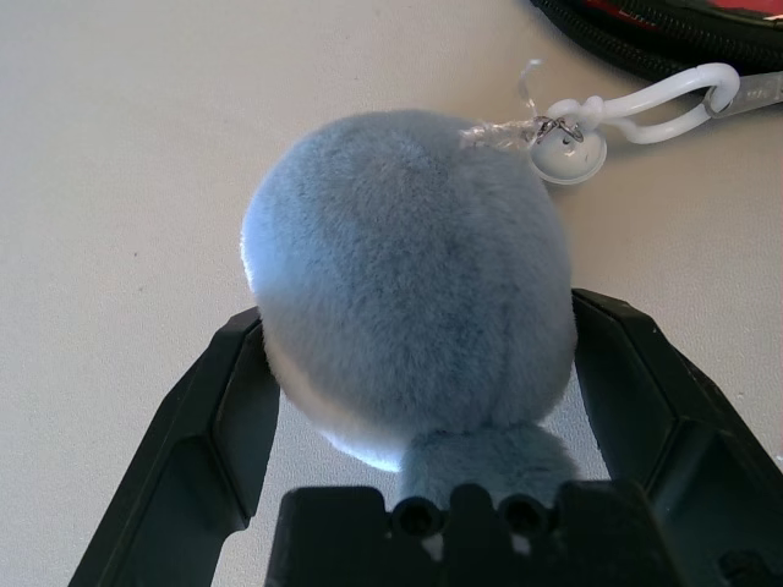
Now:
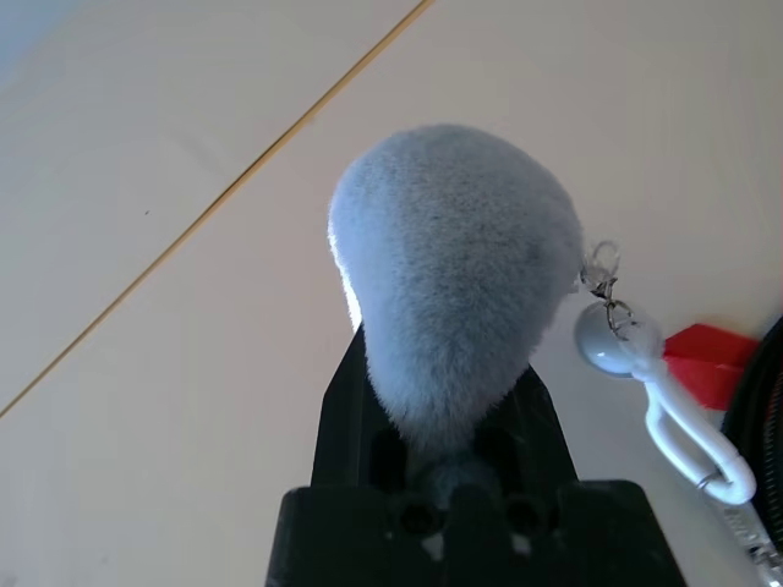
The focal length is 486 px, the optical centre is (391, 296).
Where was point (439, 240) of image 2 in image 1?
moved
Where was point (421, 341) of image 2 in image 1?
moved
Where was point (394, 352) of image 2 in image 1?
moved
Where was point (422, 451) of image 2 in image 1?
moved
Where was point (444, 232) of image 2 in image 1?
moved
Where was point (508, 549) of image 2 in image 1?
on the gripper
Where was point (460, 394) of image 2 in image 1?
moved
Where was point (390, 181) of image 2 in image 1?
moved
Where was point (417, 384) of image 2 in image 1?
moved
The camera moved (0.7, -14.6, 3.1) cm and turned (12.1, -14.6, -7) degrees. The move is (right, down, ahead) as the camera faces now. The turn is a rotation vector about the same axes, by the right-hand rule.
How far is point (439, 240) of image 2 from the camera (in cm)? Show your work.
In image 1: it moved, so can't triangulate
Estimated depth ≈ 8.9 cm
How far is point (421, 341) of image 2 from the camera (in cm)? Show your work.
In image 1: it moved, so can't triangulate
Estimated depth ≈ 8.6 cm
